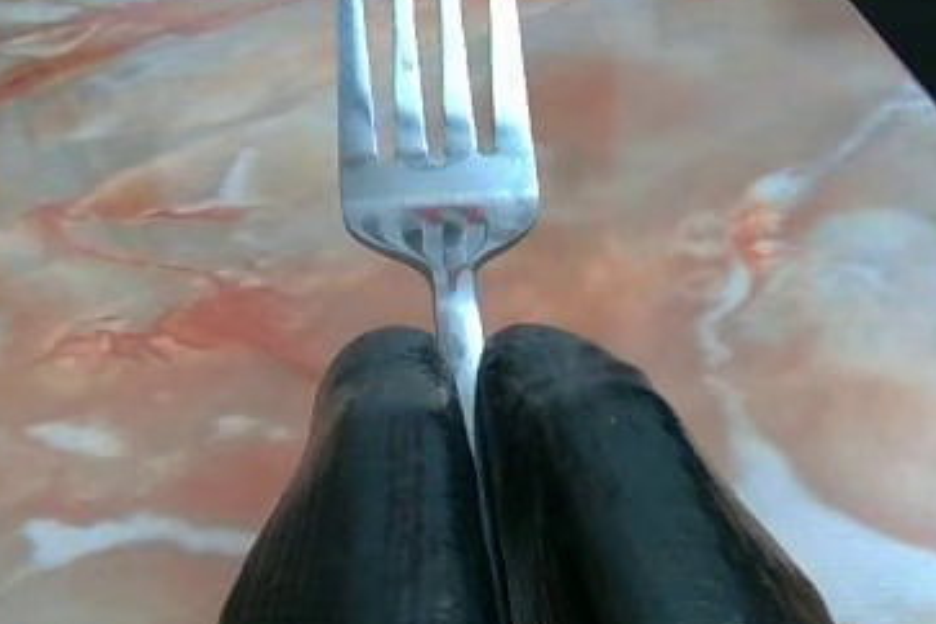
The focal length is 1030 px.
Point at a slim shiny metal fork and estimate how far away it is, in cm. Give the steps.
Location: (455, 210)
Endpoints: (341, 179), (534, 157)
Span in the image = √((534 − 341)² + (179 − 157)²) = 194 px
True span ≈ 2.3 cm
Distance from the camera = focal length × true span / span in the image = 1030 × 2.3 / 194 = 12.2 cm
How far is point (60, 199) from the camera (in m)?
0.318
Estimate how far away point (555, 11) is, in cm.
34.1
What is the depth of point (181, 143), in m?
0.330
